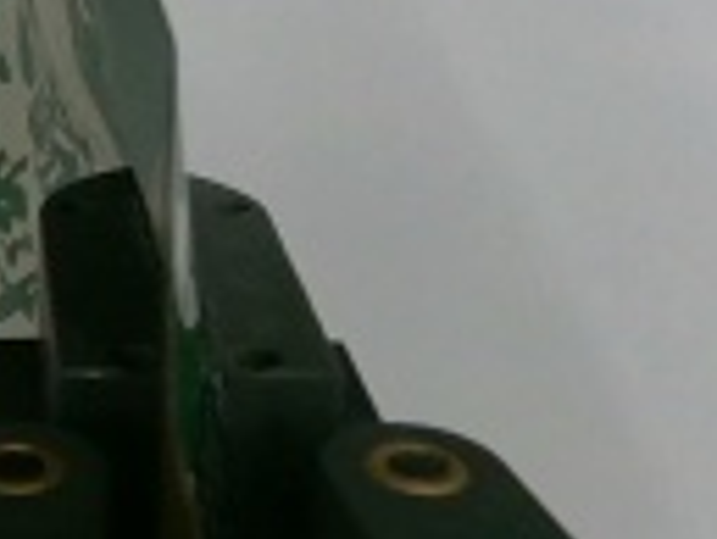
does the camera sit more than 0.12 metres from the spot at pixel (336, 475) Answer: No
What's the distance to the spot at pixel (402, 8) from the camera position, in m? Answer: 0.312
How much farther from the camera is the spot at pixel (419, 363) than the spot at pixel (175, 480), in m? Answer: 0.211
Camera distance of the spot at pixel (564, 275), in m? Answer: 0.310
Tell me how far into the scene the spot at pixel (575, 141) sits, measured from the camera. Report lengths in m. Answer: 0.321
